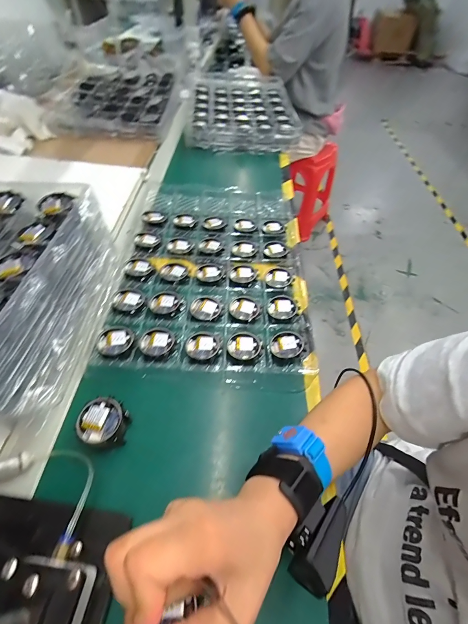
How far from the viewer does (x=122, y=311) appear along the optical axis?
1.377 ft

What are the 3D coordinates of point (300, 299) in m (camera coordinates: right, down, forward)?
(0.103, -0.019, 0.453)

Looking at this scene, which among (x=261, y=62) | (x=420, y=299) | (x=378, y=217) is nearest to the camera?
(x=261, y=62)

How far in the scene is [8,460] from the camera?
0.948ft

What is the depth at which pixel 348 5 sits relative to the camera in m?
1.065

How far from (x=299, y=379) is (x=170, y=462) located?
0.187 meters

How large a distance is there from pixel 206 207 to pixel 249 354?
357mm

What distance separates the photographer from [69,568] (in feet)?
0.708

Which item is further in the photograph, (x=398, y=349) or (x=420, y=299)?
(x=420, y=299)

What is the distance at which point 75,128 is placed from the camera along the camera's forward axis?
74.9 centimetres

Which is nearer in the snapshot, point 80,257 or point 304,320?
point 80,257

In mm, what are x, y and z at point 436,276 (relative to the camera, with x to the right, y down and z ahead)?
(1087, -191, 1579)

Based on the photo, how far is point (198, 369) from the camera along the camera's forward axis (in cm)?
37.1

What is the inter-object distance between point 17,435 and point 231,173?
0.776 meters

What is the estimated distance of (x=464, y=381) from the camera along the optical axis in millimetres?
247

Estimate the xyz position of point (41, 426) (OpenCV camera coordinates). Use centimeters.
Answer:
(-21.6, 12.9, 32.9)

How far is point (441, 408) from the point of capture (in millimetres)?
262

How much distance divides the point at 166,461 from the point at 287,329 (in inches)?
9.04

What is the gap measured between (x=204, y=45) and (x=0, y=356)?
179.7 centimetres

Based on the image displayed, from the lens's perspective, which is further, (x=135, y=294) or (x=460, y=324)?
(x=460, y=324)

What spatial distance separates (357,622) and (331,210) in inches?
76.51

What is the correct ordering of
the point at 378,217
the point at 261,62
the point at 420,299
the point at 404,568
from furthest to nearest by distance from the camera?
the point at 378,217
the point at 420,299
the point at 261,62
the point at 404,568

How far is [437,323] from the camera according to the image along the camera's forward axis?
1364 mm
